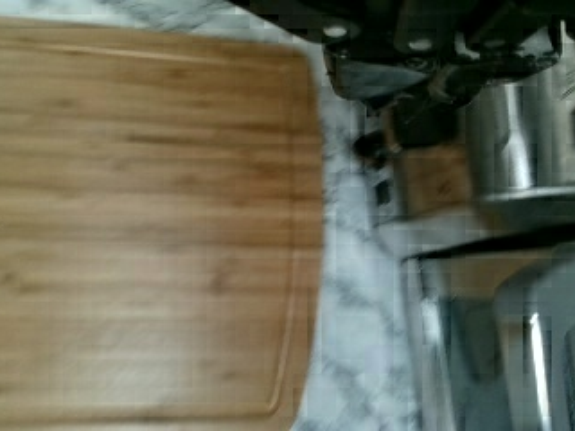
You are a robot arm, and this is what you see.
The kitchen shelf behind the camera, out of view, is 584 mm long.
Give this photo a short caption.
Blurry kitchen counter view
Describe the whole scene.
A wooden cutting board with a groove near its edge lies on a white and grey marbled surface. Shiny metal items are on the right, and a dark gripper reaches in from the top. The picture is blurry, so the finer details are hard to make out.
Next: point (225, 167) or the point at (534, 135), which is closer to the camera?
point at (534, 135)
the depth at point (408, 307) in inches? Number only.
16.3
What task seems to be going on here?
Unclear; the gripper is moving over a counter
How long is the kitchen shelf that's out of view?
The kitchen shelf is 584 mm long.
